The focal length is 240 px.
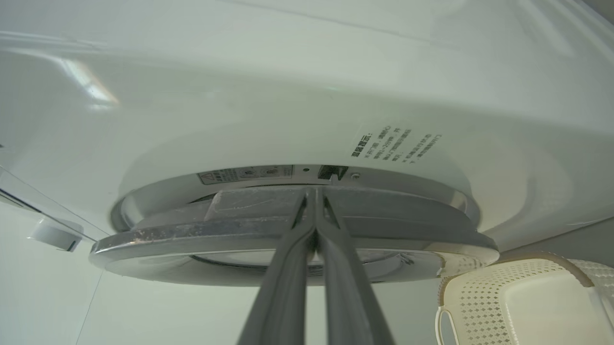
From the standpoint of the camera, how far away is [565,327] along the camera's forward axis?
35.6 cm

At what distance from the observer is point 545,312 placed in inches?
15.31

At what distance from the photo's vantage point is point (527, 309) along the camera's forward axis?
0.414 m

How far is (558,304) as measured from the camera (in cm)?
37.1
